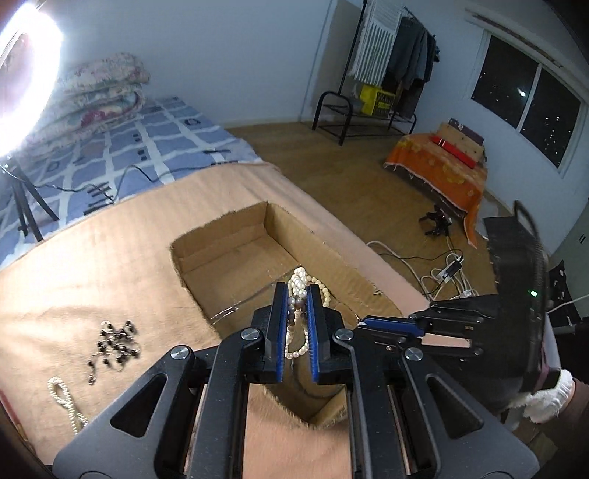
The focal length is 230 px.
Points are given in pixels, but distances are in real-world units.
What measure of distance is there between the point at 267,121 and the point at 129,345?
188.7 centimetres

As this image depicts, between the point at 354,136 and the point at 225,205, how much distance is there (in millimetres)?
1834

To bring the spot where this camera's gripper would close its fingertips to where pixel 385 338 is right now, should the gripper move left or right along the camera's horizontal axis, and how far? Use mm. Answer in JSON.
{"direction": "right", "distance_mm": 71}

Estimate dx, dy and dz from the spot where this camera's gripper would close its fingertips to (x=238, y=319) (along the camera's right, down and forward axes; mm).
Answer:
(-68, 70, 123)

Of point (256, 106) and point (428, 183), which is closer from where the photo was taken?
point (428, 183)

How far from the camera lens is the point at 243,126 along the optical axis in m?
1.607

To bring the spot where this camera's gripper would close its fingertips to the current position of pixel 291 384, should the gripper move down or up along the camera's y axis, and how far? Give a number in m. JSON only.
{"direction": "down", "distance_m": 0.131}

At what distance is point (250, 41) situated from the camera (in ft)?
3.747

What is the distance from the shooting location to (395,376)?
60mm

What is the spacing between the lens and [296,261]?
1.105 feet

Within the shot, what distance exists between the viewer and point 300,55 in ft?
4.762

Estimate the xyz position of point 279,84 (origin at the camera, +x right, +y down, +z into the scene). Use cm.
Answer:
(-12.7, -120.0, 156.0)

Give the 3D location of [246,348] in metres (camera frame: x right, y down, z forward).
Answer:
(-0.017, 0.040, 0.070)

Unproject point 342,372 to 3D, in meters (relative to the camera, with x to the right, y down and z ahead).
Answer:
(0.015, 0.047, 0.064)

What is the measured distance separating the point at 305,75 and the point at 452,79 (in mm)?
2083

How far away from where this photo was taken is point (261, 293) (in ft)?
0.944

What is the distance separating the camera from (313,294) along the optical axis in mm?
106

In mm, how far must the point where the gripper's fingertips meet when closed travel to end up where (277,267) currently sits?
193

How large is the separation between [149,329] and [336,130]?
2.070m

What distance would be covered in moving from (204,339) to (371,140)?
216.2cm

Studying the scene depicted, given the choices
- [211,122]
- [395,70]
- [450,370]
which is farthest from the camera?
[395,70]

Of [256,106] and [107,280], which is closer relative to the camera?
[107,280]

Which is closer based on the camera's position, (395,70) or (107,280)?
(107,280)

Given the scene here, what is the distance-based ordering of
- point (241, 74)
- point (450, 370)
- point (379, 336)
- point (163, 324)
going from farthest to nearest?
point (241, 74)
point (163, 324)
point (379, 336)
point (450, 370)

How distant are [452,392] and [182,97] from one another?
1631mm

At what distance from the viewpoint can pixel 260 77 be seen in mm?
1411

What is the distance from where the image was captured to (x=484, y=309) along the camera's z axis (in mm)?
136
